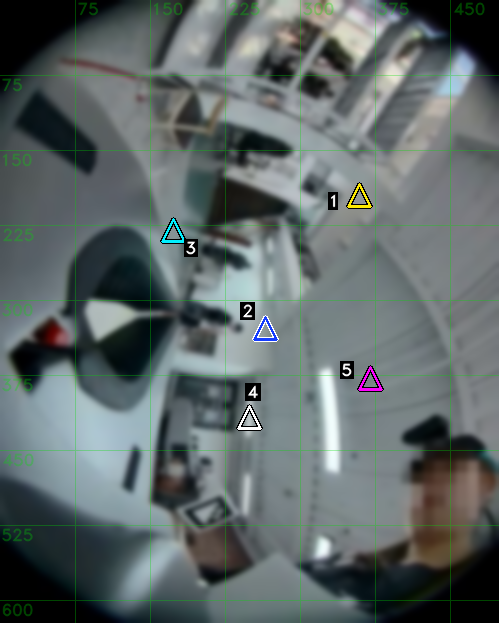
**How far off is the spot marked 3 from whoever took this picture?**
1.76 metres

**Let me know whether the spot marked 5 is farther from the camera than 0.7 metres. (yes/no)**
yes

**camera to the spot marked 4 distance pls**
3.19 metres

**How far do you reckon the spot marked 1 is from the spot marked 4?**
9.16 metres

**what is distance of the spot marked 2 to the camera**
4.02 metres

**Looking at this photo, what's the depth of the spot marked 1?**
4.53 metres

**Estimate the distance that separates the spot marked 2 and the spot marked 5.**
2.87 metres

